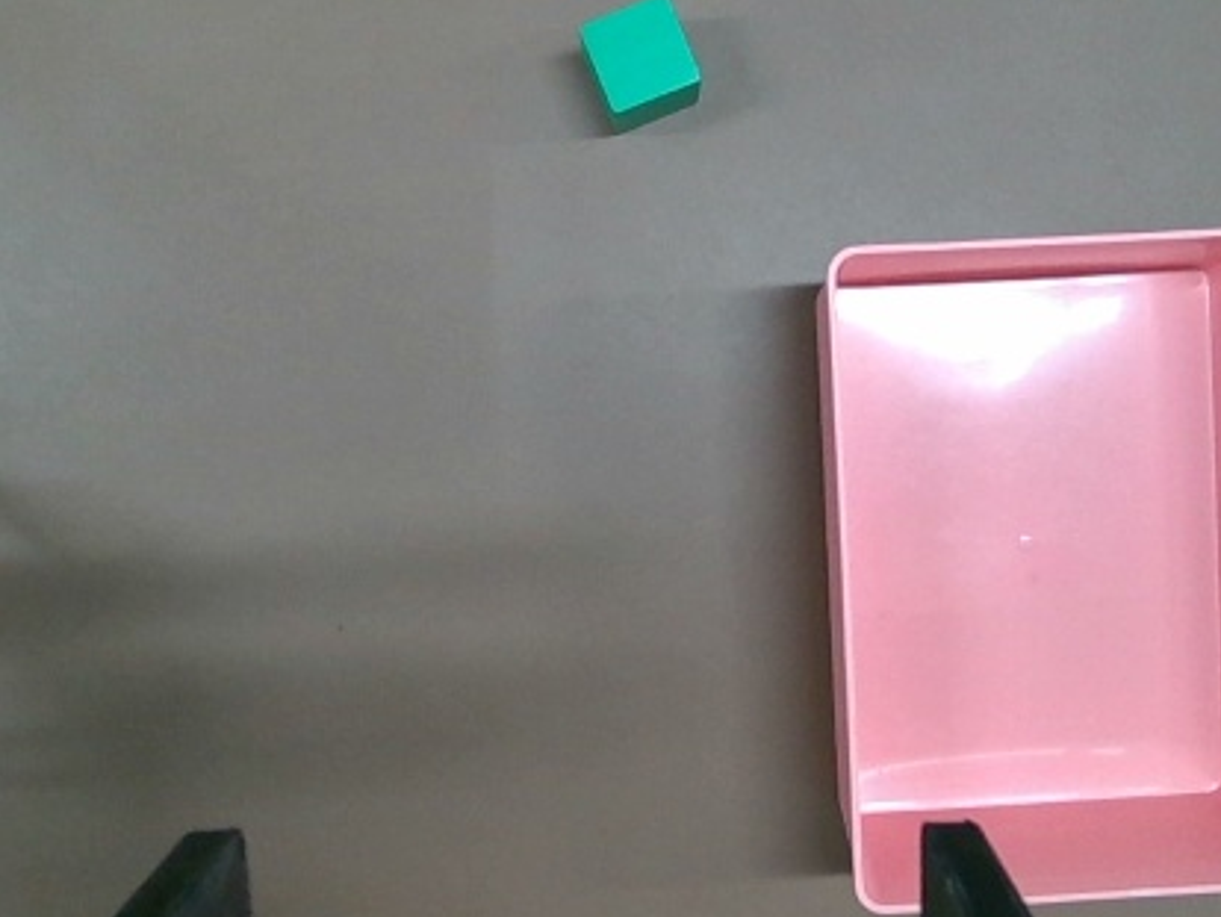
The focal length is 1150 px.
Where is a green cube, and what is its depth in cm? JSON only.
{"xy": [641, 60], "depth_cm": 58.6}
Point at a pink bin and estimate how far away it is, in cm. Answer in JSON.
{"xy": [1083, 252], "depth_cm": 57.4}
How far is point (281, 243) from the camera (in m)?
0.633
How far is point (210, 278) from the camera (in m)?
0.634
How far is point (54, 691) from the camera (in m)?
0.643
